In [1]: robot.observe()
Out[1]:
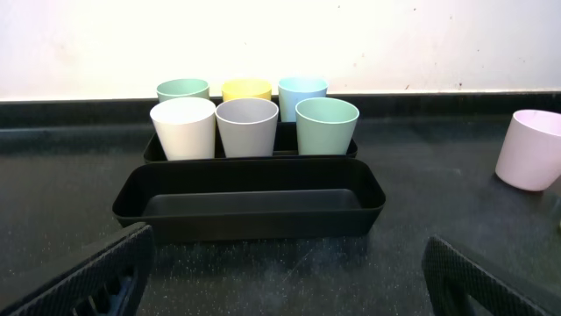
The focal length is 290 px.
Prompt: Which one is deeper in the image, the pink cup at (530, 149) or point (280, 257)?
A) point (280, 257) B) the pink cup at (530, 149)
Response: B

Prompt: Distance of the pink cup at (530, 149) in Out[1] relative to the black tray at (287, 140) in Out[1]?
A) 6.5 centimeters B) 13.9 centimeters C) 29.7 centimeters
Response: C

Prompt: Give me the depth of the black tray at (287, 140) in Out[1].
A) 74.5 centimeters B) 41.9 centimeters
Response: B

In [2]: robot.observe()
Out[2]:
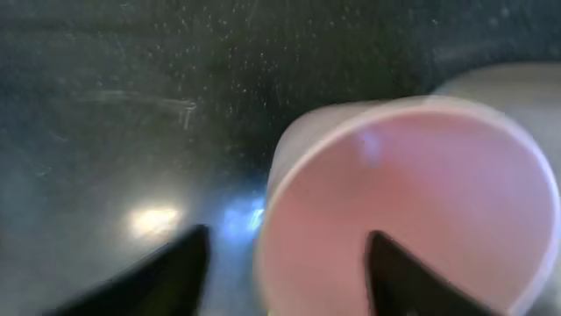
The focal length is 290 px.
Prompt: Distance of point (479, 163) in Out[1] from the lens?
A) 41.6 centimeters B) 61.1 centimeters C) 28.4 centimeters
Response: A

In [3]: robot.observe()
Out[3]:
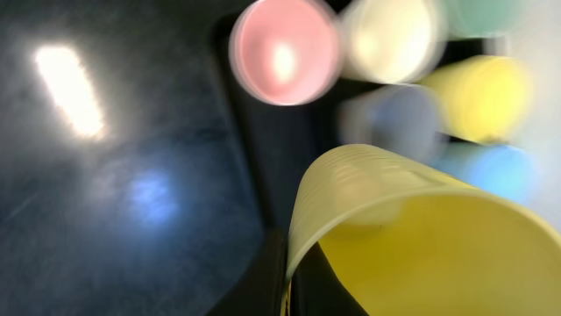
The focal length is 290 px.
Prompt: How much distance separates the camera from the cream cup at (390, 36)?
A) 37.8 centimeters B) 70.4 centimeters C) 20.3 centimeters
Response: C

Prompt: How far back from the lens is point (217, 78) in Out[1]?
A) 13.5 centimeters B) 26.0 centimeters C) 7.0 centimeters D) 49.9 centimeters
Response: D

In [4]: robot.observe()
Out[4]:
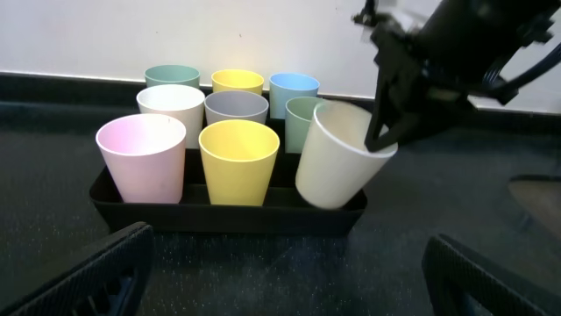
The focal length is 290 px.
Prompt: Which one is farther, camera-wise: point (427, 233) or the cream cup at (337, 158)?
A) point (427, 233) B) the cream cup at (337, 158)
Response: A

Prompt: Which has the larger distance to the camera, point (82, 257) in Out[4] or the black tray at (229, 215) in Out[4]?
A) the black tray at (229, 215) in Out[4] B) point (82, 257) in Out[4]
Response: A

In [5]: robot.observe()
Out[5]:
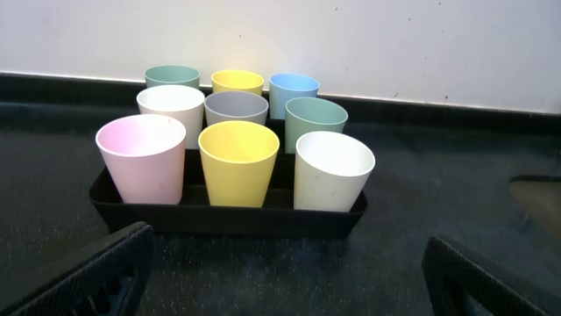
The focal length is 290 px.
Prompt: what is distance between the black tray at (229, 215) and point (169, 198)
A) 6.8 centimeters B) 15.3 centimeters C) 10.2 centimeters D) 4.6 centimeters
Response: A

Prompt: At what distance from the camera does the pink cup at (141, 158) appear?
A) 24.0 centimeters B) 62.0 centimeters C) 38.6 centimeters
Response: A

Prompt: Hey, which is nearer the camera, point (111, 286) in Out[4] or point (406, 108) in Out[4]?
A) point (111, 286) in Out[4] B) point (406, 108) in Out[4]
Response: A

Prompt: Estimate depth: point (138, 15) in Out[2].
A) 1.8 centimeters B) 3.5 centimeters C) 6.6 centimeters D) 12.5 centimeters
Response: D

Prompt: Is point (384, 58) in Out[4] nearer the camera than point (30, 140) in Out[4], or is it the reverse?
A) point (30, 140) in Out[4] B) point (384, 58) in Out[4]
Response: B

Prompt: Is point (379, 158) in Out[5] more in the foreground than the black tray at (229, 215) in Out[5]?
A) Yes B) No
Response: B

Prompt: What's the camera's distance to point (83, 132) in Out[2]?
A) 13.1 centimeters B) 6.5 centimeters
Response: A

